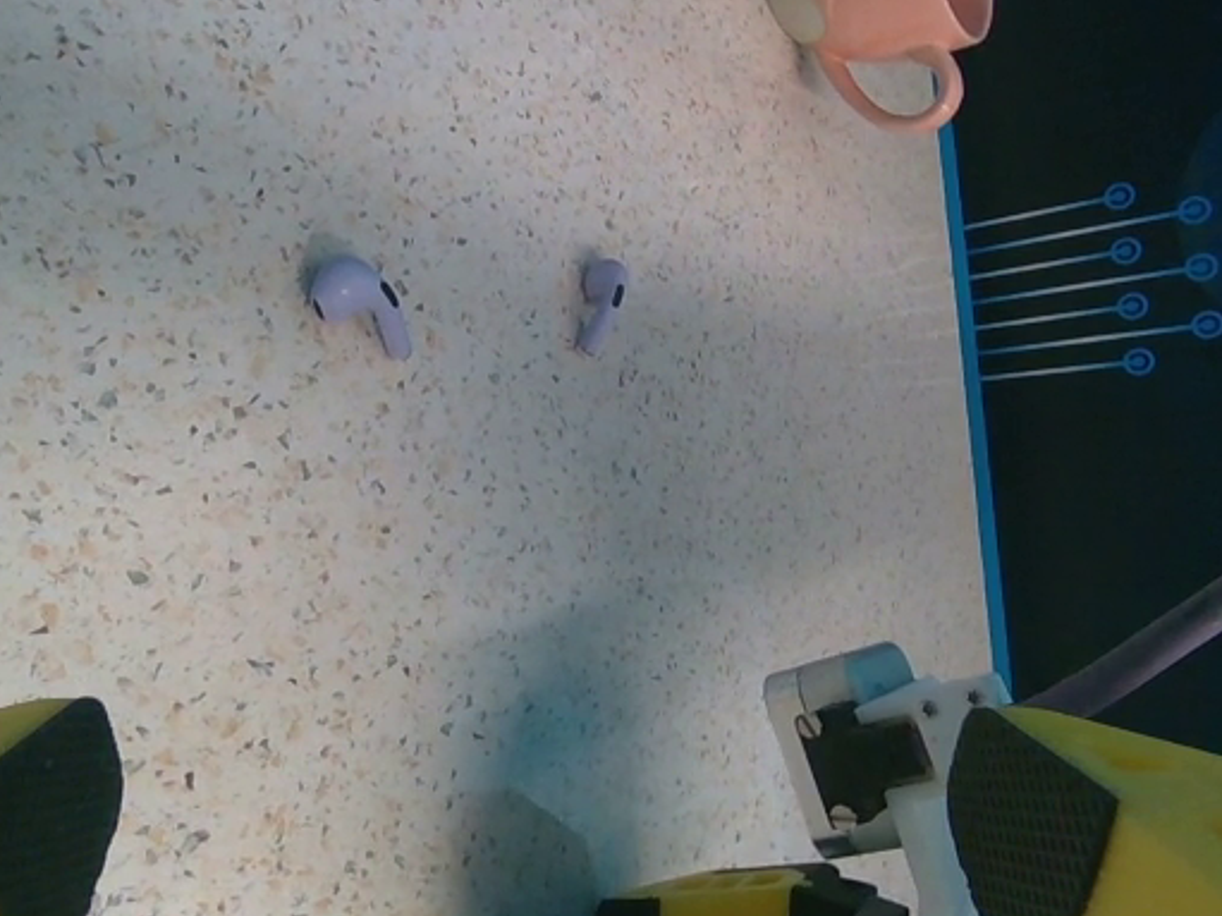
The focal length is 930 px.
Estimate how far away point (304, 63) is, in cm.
22.5
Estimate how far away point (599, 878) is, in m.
0.278
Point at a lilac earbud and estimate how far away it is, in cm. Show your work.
Location: (352, 290)
Endpoints: (314, 274), (406, 325)
Size in pixels = √((406 - 314)² + (325 - 274)²) = 105 px
Actual size ≈ 2.5 cm
Distance = focal length · actual size / size in pixels = 930 · 2.5 / 105 = 22.1 cm
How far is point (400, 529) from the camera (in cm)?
23.3
